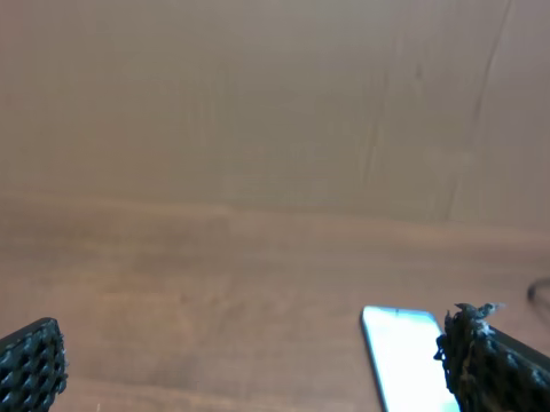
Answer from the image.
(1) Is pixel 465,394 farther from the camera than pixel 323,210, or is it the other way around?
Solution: Pixel 323,210.
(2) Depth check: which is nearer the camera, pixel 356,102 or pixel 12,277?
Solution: Pixel 12,277.
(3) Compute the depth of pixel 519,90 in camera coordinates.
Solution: 58.0 cm.
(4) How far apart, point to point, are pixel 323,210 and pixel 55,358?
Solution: 57.7 cm.
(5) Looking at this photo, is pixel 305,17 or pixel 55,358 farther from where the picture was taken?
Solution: Pixel 305,17.
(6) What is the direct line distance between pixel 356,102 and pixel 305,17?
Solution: 14.5 cm.
